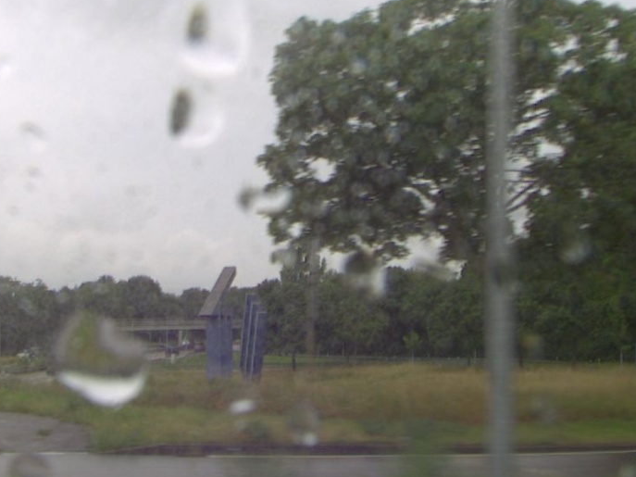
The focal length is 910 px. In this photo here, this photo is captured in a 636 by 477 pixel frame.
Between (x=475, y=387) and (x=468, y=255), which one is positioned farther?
(x=468, y=255)

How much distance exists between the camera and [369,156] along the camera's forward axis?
18.6 meters

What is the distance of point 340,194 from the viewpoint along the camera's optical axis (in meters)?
20.3

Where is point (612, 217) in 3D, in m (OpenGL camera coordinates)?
(7.22, 0.44, -23.77)

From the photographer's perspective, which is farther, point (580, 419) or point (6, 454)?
point (580, 419)

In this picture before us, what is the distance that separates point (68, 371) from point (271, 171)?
6941mm

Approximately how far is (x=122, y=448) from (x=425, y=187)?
38.7 ft

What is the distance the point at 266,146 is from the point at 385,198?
4.10 meters

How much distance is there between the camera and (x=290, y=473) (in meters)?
7.99

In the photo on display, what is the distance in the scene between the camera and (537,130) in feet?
58.1

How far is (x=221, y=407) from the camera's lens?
1893 cm

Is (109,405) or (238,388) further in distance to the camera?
(238,388)

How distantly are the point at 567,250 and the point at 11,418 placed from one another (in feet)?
44.4

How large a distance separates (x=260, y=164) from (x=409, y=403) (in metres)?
7.46

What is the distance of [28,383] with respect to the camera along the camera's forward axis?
22452 millimetres

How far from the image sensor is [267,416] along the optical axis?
1777cm

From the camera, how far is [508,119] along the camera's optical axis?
7.73 m

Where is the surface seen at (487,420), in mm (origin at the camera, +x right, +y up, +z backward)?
(3453, -3622, -18988)

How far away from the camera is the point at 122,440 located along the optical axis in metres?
14.4

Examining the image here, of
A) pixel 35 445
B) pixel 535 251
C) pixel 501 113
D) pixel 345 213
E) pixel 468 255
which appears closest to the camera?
pixel 501 113

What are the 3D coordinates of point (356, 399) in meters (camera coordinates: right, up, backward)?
(0.81, -3.26, -19.13)

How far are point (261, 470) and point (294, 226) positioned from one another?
11.8m

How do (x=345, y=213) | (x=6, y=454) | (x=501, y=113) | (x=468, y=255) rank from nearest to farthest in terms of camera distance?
(x=501, y=113) → (x=6, y=454) → (x=345, y=213) → (x=468, y=255)
